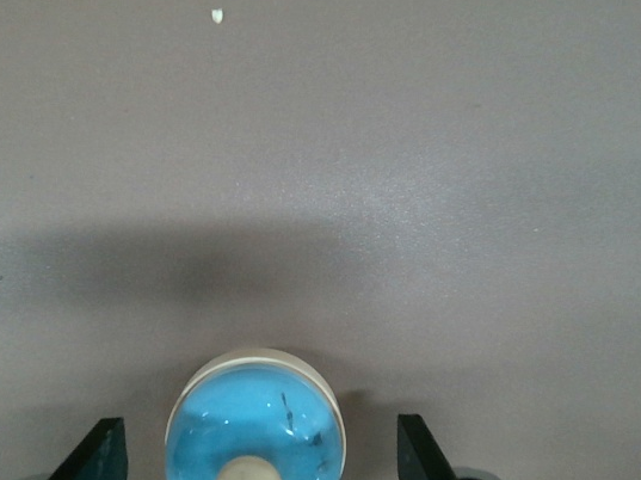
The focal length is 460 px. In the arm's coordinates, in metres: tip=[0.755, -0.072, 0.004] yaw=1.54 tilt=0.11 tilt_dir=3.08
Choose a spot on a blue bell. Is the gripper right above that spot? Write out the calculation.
Blue bell: at (253, 453)
Where the gripper would land: (261, 424)
Error right in the image ≈ -0.001 m
Error up in the image ≈ 0.000 m
Image right, in the arm's axes = (cos(yaw), sin(yaw)) = (cos(1.54), sin(1.54)) = (0.031, 1.000)
Image up, in the arm's axes = (-sin(yaw), cos(yaw)) = (-1.000, 0.031)
Move = error right × image right + error up × image up = -0.001 × (0.031, 1.000) + 0.000 × (-1.000, 0.031) = (0.000, -0.001) m
New position = tip + move = (0.755, -0.072) + (0.000, -0.001) = (0.755, -0.073) m
Length of the move = √(0.000² + (-0.001)²) = 0.001 m
Lined up (within 0.02 m)? 0.001 < 0.02, so yes
